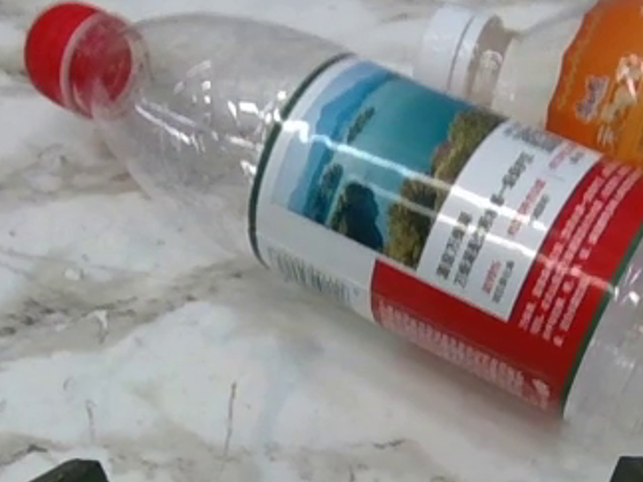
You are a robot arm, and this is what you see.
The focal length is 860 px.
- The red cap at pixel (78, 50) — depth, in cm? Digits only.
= 24.8
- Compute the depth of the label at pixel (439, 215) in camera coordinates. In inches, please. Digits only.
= 7.6
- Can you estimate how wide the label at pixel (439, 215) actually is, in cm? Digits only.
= 5.7
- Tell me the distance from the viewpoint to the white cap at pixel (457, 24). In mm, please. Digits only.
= 247
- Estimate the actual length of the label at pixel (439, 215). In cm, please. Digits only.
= 8.9
